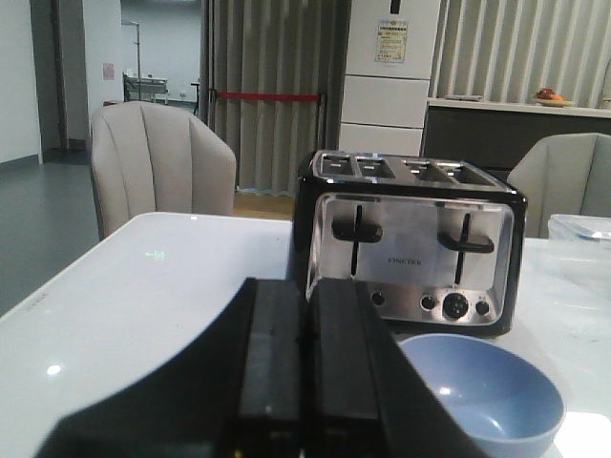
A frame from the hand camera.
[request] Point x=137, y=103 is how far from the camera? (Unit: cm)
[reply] 157.9 cm.
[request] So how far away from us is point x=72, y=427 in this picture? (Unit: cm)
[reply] Close to 6.1 cm.
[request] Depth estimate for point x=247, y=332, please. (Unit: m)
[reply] About 0.091 m.
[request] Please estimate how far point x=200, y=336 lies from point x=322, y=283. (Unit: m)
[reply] That's roughly 0.035 m.
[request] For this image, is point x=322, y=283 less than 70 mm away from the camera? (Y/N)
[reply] N
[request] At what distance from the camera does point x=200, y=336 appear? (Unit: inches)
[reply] That's 3.4 in.
